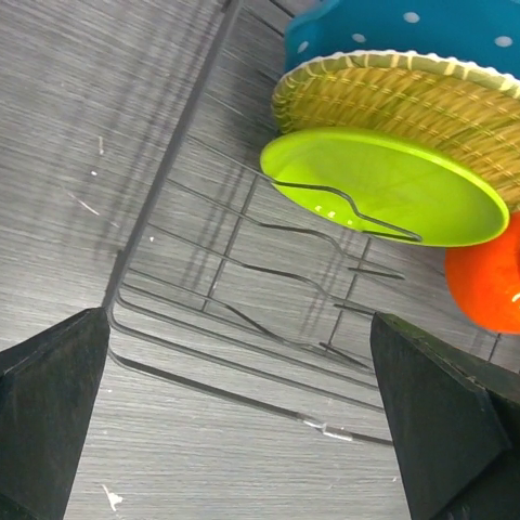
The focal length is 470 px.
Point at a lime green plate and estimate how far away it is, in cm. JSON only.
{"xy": [413, 190], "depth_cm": 27.0}
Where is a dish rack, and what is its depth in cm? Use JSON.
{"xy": [247, 291], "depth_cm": 35.1}
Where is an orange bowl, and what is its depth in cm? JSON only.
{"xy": [515, 297], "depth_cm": 32.9}
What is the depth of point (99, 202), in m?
0.297
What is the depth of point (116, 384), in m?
0.320
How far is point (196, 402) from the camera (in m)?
0.348
